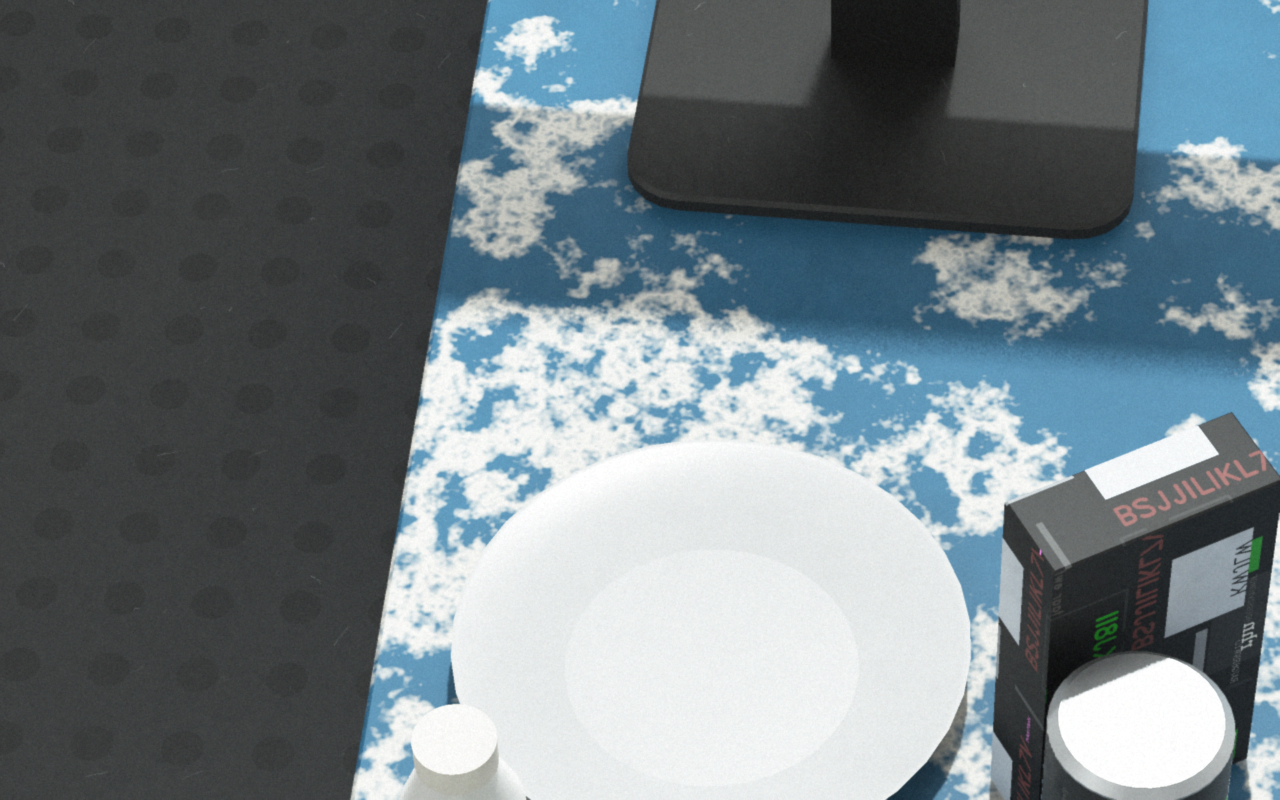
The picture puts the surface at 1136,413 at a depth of 168 cm.
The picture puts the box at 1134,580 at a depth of 144 cm.
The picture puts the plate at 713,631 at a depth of 161 cm.
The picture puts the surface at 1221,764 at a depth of 142 cm.
